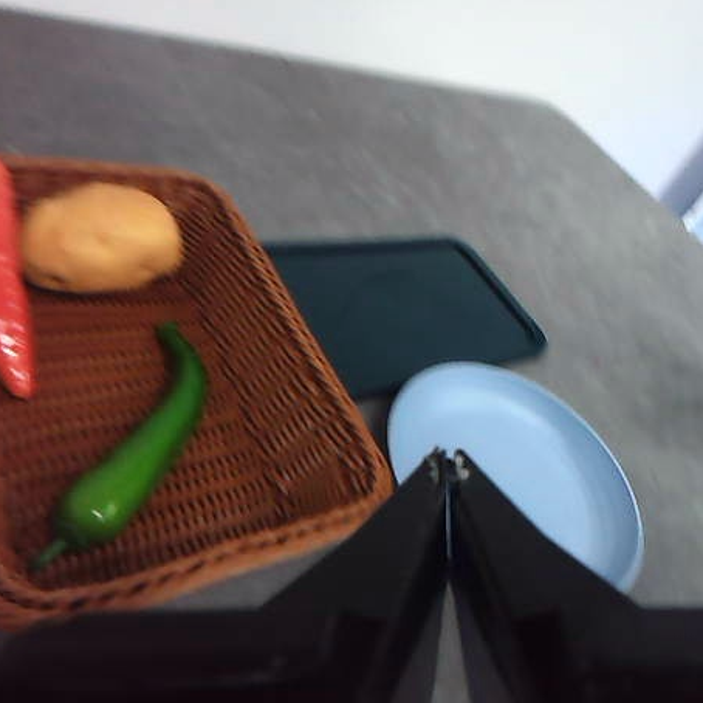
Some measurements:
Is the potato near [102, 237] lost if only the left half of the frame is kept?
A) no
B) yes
A)
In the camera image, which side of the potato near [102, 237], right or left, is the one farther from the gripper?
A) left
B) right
A)
